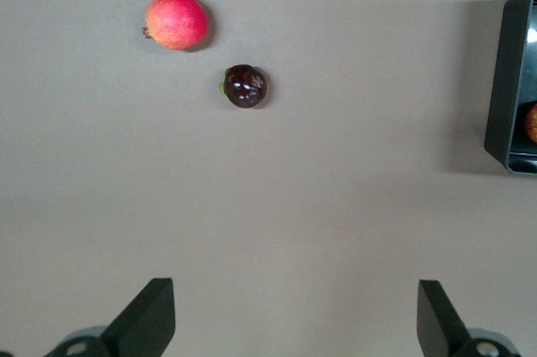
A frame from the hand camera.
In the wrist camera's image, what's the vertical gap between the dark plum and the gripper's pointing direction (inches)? Roughly 4.2 inches up.
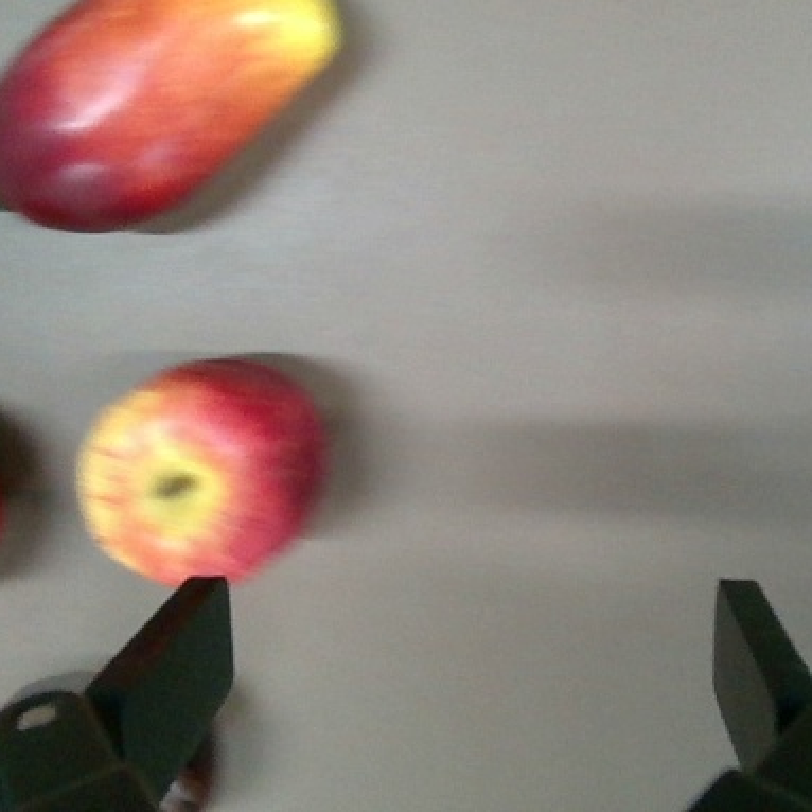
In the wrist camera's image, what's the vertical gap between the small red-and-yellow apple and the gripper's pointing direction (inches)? Roughly 0.4 inches up.
